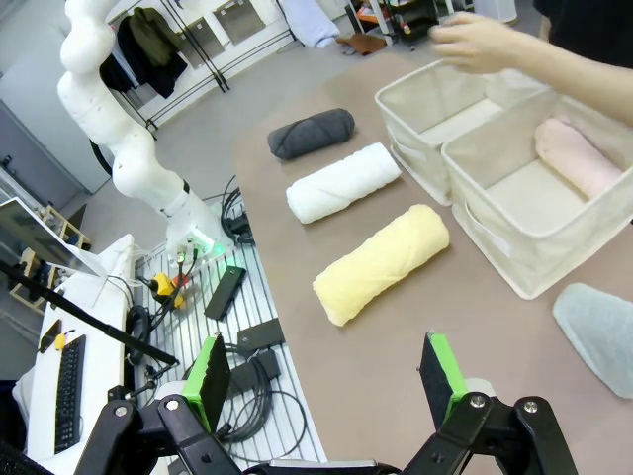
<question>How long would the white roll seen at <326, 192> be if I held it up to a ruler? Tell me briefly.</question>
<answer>The overall length of the white roll seen at <326, 192> works out to 211mm.</answer>
